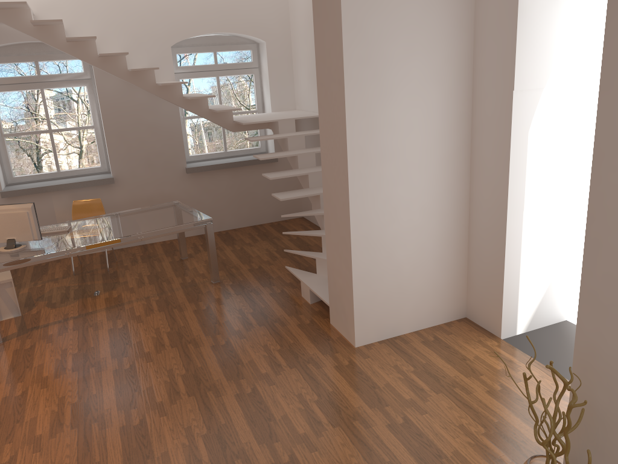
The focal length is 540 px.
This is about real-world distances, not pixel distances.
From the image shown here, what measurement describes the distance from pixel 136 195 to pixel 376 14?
4636 mm

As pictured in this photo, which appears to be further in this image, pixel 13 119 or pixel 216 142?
pixel 216 142

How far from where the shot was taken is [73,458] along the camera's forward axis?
3358 mm

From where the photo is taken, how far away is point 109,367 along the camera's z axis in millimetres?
4392

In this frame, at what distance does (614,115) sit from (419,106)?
2268 mm

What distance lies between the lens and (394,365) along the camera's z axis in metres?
4.15

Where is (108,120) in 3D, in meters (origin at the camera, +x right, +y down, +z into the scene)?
(-2.59, -1.44, 6.92)

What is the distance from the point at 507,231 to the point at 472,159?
2.16 ft

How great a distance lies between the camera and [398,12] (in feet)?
12.6

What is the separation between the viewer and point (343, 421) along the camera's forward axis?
354 centimetres

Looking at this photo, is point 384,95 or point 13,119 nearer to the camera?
point 384,95

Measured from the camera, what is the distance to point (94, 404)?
3905 millimetres

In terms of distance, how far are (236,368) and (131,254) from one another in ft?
11.4

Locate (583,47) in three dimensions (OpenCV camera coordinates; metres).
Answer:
(2.04, -1.37, 3.97)

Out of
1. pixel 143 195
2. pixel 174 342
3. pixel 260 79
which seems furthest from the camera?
pixel 260 79

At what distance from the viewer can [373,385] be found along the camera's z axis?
3905 mm

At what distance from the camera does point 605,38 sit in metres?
1.89

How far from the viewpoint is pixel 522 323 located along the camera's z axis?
448cm

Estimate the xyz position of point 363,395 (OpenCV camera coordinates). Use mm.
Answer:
(384, 1160, 3803)

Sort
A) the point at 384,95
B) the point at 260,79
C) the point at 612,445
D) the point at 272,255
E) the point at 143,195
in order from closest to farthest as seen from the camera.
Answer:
the point at 612,445
the point at 384,95
the point at 272,255
the point at 143,195
the point at 260,79

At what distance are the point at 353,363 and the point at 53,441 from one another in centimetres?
217

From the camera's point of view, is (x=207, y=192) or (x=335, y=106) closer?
(x=335, y=106)

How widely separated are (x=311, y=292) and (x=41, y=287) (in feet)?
10.6
